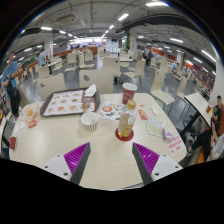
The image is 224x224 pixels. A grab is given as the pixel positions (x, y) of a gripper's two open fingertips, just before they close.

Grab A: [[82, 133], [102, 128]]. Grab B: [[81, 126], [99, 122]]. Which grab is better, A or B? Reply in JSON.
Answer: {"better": "B", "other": "slips"}

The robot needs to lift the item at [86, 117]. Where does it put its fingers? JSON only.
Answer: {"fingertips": [[81, 125], [99, 121]]}

